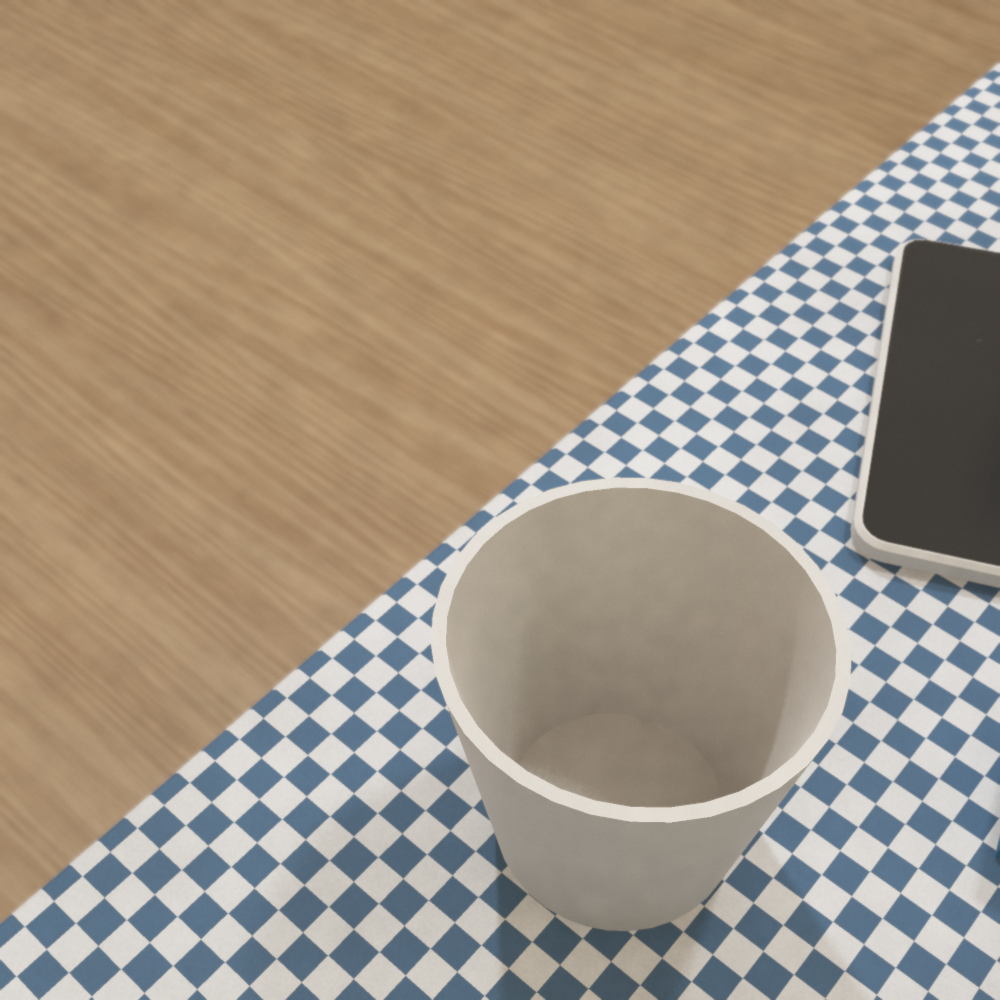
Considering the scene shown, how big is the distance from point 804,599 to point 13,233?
1768mm

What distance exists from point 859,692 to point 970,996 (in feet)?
0.27

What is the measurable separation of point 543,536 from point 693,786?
80 millimetres

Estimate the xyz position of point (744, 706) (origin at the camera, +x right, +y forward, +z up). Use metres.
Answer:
(0.058, 0.321, -0.049)

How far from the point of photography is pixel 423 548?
1.49 m

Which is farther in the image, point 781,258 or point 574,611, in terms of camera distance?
point 781,258

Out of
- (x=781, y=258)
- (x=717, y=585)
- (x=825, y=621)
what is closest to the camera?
(x=825, y=621)

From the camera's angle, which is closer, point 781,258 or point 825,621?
point 825,621

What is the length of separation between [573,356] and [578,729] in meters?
1.37

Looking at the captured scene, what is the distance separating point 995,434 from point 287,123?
1768 mm

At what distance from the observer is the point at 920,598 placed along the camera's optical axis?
15.00 inches

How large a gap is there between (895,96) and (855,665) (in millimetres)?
1905

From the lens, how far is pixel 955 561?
1.247 feet

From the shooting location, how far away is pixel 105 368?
1.68 metres

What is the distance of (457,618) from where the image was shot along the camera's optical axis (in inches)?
11.35

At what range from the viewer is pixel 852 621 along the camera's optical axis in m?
0.38

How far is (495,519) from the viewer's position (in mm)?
298

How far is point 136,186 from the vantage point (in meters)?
1.92

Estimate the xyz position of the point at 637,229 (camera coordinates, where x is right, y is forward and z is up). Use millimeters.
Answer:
(189, 1862, 372)

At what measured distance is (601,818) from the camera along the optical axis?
0.25 m

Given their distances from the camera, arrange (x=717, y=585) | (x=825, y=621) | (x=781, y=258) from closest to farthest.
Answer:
(x=825, y=621) → (x=717, y=585) → (x=781, y=258)

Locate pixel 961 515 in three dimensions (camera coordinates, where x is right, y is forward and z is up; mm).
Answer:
(133, 390, -4)

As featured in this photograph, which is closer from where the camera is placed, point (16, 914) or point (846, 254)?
point (16, 914)
